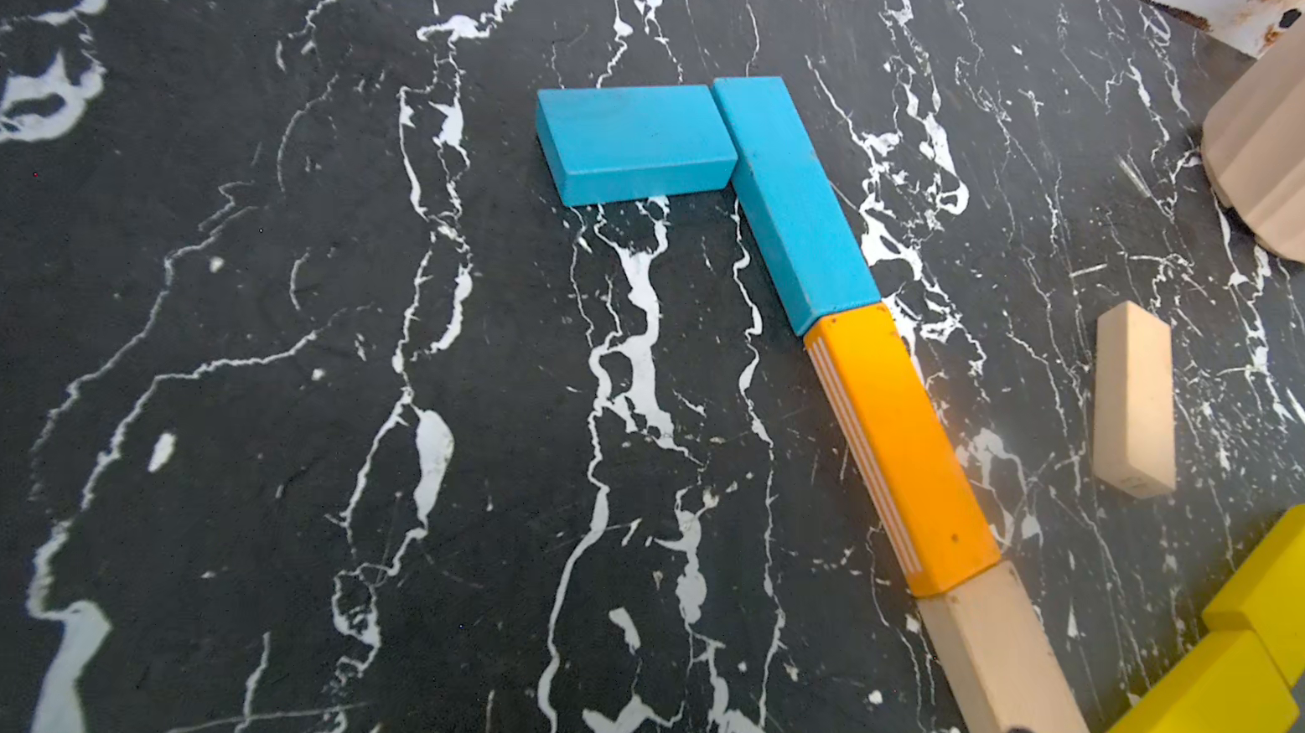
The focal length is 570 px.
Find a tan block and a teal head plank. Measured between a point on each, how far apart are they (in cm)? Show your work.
Tan block: pixel (1136, 460), depth ≈ 20.8 cm
Teal head plank: pixel (783, 188), depth ≈ 19.2 cm
Difference across the image ≈ 15.8 cm
Depth difference = 20.8 − 19.2 = 1.6 cm
Total distance = √(difference across the image² + depth difference²) = √(15.8² + 1.6²) = 15.9 cm
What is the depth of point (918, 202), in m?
0.23
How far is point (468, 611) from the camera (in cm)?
13.6
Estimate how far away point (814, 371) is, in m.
0.19
